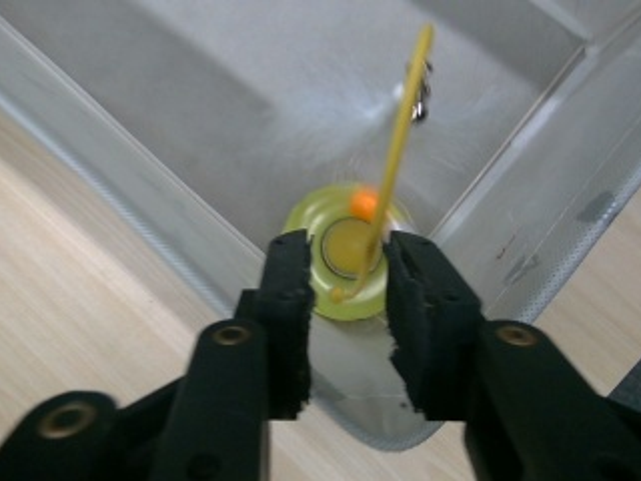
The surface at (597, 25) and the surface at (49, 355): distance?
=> 46.9 cm
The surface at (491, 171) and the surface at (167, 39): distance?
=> 26.8 cm
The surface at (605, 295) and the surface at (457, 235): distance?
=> 11.6 cm
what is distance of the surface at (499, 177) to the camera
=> 31.0 cm
